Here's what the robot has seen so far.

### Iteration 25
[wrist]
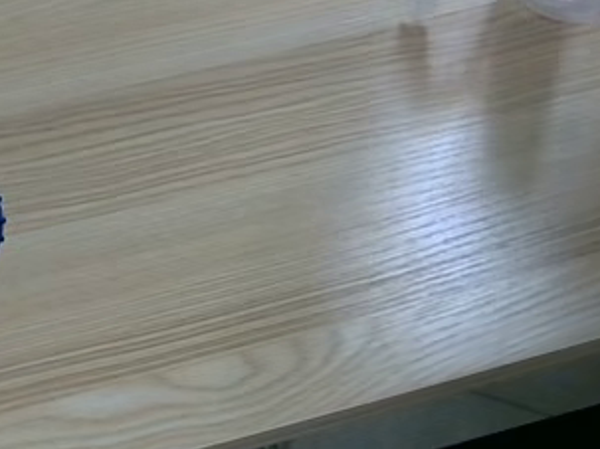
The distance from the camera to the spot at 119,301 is 34.1cm.

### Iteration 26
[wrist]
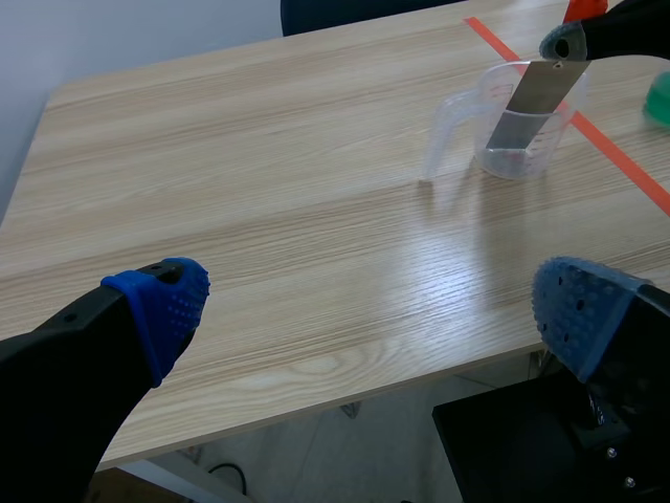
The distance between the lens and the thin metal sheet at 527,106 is 35.5cm.
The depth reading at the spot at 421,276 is 36.0cm.
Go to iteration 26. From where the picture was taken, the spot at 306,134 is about 49.8cm away.

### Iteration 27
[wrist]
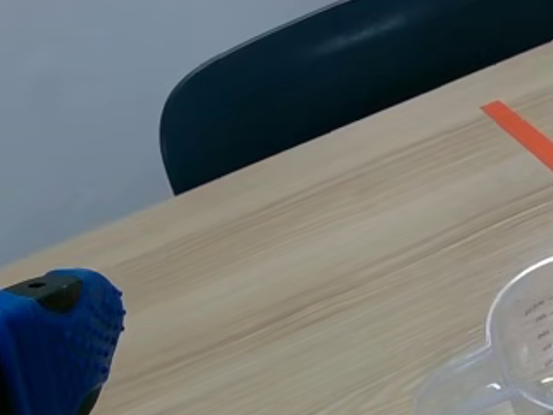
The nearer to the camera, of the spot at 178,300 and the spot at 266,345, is the spot at 266,345.
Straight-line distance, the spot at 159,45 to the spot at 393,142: 58.6cm.
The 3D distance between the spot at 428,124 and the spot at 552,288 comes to 31.4cm.
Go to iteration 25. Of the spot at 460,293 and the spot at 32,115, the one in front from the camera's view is the spot at 460,293.
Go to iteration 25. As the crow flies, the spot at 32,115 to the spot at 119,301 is 12.7cm.
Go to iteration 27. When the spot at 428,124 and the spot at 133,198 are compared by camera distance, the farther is the spot at 133,198.
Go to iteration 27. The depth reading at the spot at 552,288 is 30.7cm.
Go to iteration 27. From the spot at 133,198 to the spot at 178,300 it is 51.4cm.
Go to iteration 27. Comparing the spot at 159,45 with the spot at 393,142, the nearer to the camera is the spot at 393,142.
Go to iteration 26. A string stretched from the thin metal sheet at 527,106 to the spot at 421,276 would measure 17.5cm.
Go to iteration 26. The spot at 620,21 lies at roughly 26.4cm from the camera.
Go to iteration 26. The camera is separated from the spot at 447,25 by 63.9cm.
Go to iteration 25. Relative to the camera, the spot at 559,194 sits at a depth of 36.6cm.
